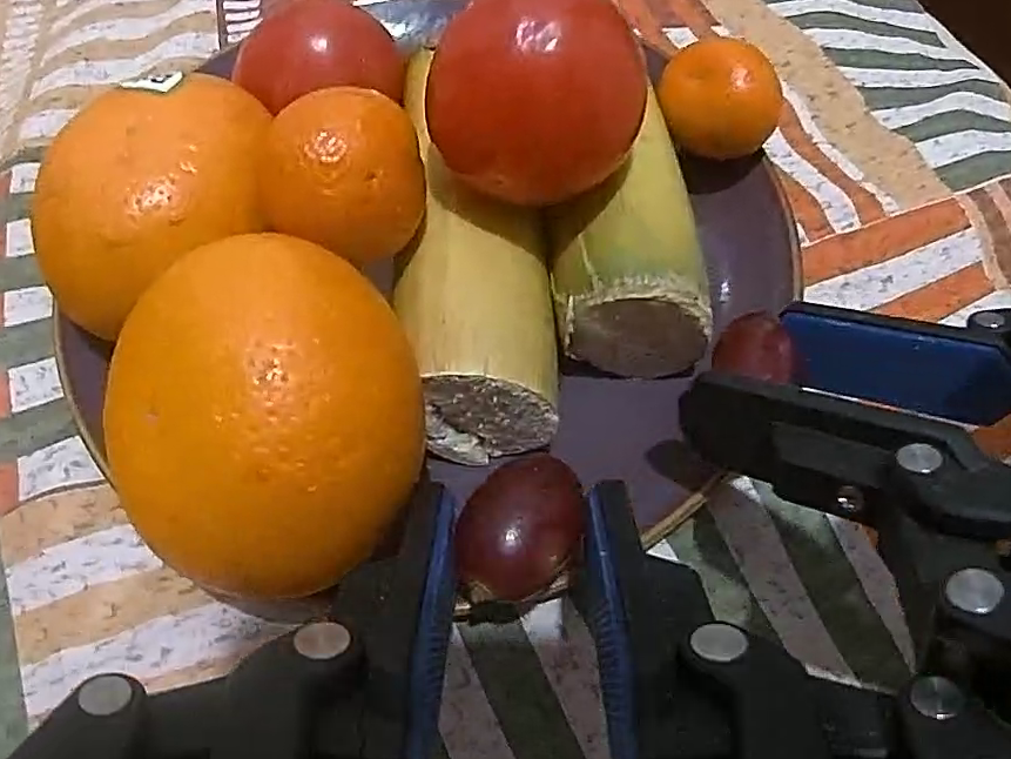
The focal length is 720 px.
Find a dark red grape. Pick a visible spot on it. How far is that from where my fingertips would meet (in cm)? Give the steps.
Where the fingertips would meet: at (525, 510), depth ≈ 13.1 cm
Dark red grape: at (521, 523), depth ≈ 11.3 cm
Ahead = object depth - fingertip depth = 11.3 - 13.1 = -1.8 cm
Right of the fingertips ≈ -0.1 cm
Down from the fingertips ≈ -0.2 cm
Total distance = √(ahead² + right² + down²) = √((-1.8)² + (-0.1)² + (-0.2)²) = 1.8 cm
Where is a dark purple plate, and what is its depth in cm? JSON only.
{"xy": [748, 257], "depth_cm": 17.8}
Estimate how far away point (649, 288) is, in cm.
14.2
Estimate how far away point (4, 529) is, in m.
0.134
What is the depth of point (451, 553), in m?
0.109
